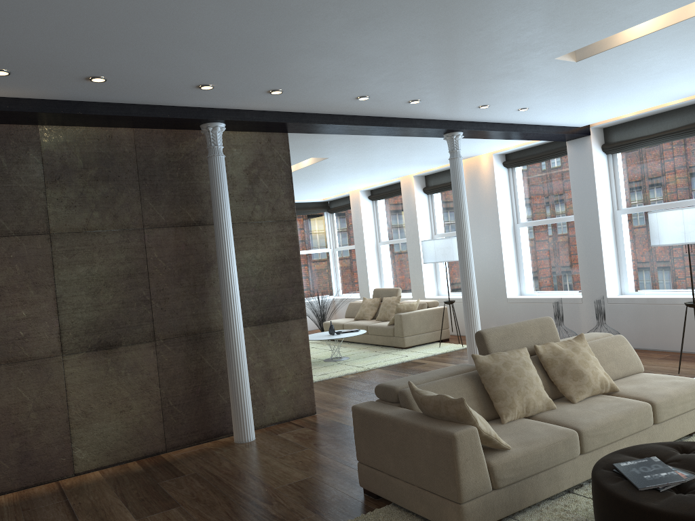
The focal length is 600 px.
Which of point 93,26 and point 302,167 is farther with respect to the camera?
point 302,167

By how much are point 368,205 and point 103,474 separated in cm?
899

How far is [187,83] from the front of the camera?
15.0 ft

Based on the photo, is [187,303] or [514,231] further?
[514,231]

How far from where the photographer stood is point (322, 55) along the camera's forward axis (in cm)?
425

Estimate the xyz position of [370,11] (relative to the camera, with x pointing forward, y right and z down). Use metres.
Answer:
(3.57, 0.13, -1.47)

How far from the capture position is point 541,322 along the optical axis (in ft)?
15.2

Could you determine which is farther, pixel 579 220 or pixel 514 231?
pixel 514 231

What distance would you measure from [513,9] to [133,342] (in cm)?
398

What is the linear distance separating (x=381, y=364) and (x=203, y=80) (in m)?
5.14

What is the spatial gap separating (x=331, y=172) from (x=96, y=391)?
5.76m

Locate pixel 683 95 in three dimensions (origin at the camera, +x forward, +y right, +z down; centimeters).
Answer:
(677, 378, -185)

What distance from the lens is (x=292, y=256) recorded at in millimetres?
6123

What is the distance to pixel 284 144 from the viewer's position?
20.1ft

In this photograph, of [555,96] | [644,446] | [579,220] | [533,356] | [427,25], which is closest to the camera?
[644,446]

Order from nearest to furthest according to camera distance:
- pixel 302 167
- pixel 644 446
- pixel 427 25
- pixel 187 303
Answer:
pixel 644 446 < pixel 427 25 < pixel 187 303 < pixel 302 167

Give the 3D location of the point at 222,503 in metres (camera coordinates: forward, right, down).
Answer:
(4.04, -0.84, 1.63)

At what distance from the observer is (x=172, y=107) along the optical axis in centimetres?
510

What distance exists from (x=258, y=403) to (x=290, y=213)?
1917 millimetres

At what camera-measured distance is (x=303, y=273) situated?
14225 millimetres

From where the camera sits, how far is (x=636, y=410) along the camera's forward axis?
3998 mm

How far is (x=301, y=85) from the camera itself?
16.1ft

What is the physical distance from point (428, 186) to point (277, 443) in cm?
721
